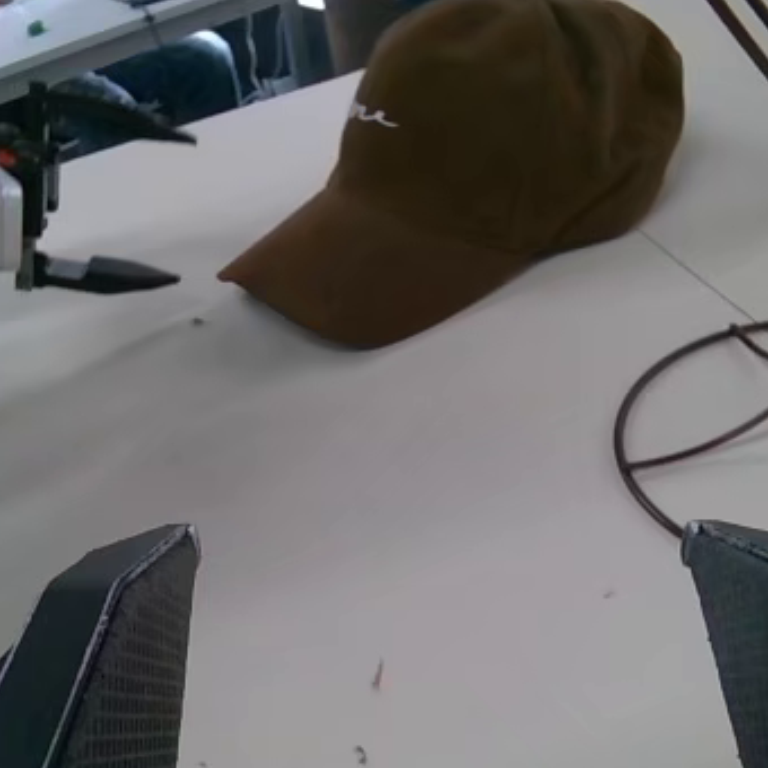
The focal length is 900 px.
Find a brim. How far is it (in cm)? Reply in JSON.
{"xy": [348, 269], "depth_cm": 46.9}
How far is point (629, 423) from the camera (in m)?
0.36
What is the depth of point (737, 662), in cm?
9.1
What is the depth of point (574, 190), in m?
0.45
